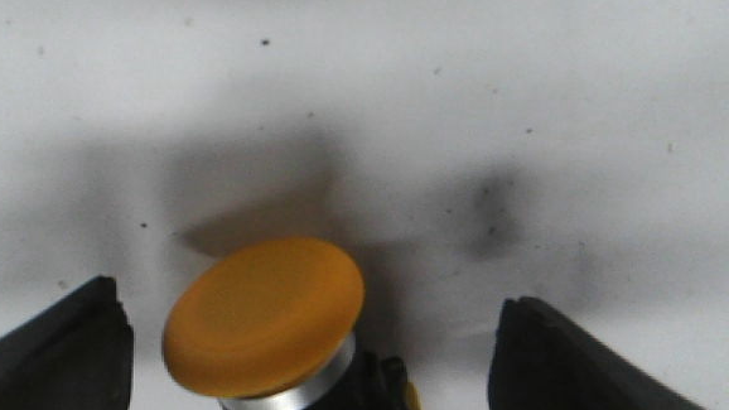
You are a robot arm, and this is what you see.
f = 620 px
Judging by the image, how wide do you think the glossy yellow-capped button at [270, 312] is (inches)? 1.4
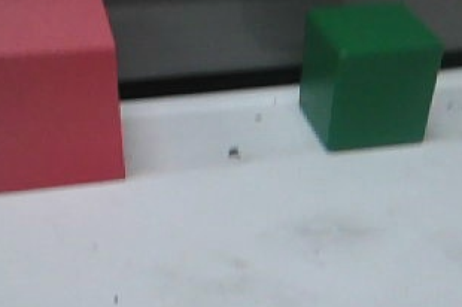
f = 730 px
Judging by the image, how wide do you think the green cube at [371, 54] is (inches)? 2.6
